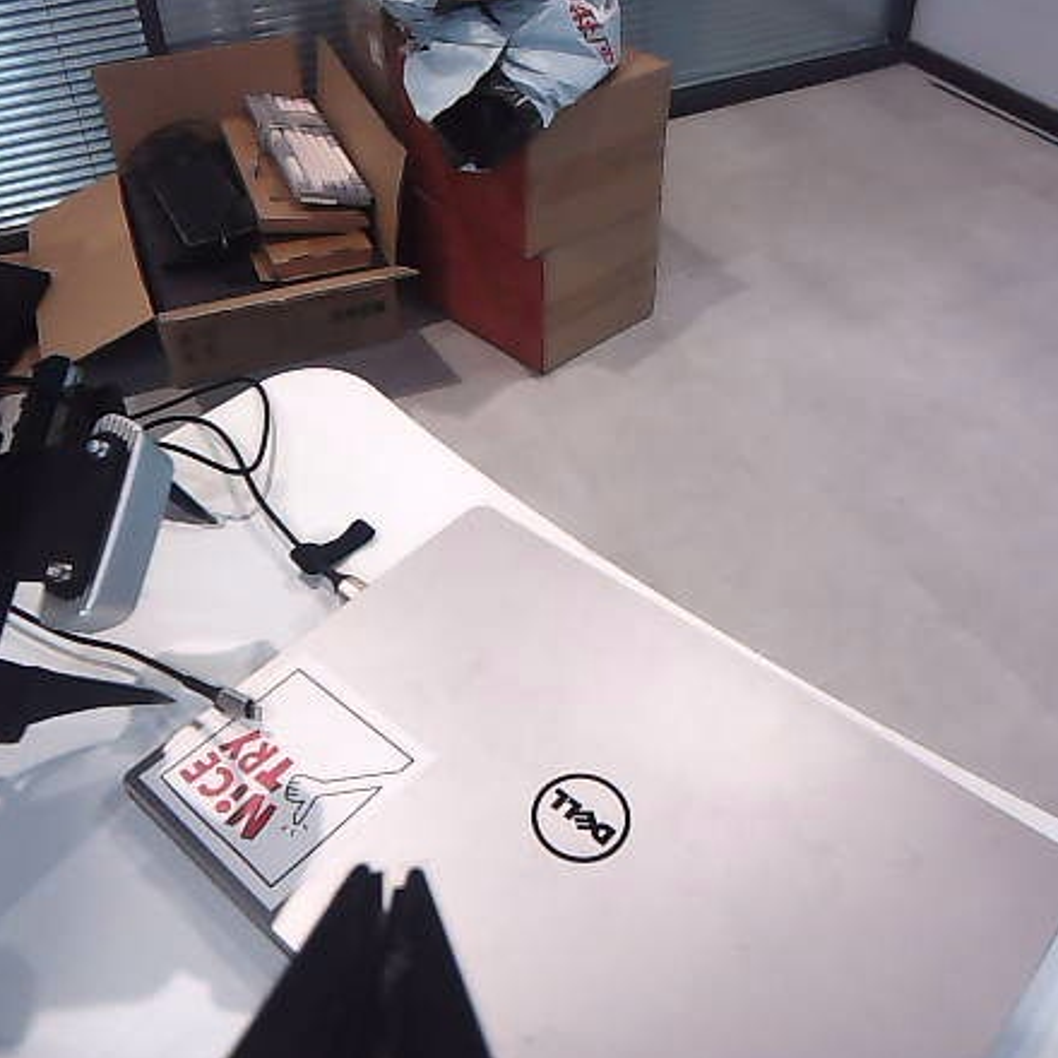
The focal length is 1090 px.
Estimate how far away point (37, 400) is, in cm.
45.5
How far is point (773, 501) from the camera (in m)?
1.593
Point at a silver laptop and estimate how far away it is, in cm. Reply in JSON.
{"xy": [686, 866], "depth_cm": 42.7}
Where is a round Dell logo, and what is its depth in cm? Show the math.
Location: (580, 816)
Edges: (532, 817), (628, 817)
Span in pixels = 628 - 532 = 96 px
Physical span ≈ 3.9 cm
Distance from the camera = focal length × physical span / span in pixels = 1090 × 3.9 / 96 = 44.3 cm
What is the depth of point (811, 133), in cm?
251.8
